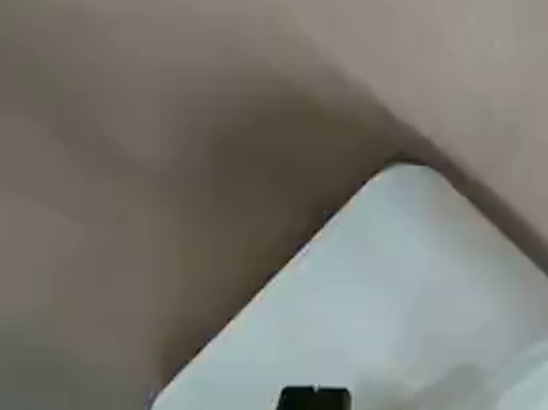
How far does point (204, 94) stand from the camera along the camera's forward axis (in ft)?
0.702

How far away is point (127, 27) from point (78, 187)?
0.165ft

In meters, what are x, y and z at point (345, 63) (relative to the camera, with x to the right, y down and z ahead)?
(0.022, -0.042, 0.216)

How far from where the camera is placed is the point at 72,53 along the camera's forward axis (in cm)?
20.3

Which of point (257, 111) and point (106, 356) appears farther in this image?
point (106, 356)

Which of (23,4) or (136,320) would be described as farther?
(136,320)

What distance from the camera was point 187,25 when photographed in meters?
0.204

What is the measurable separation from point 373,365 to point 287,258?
0.229 feet

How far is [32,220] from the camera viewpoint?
0.735 ft

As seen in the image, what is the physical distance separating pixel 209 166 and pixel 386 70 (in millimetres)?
61

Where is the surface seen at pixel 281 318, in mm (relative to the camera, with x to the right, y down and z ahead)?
(3, 34, 220)

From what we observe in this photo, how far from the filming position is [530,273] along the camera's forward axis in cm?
19.5

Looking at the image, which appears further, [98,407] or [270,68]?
[98,407]

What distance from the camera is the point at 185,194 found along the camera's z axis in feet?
0.749

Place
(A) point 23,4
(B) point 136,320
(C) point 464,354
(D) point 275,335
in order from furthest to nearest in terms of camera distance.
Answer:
(B) point 136,320 > (D) point 275,335 > (A) point 23,4 > (C) point 464,354

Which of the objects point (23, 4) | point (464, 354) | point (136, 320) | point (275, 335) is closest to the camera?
point (464, 354)

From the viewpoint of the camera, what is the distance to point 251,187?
0.758 ft

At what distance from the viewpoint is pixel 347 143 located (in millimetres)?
229

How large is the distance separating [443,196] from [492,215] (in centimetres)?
4.5

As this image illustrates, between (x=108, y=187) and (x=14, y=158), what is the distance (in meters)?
0.027

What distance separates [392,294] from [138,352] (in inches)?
4.04

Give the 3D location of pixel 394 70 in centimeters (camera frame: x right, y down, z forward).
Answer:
(3.7, -4.1, 22.0)

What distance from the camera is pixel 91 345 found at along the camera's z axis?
9.80 inches
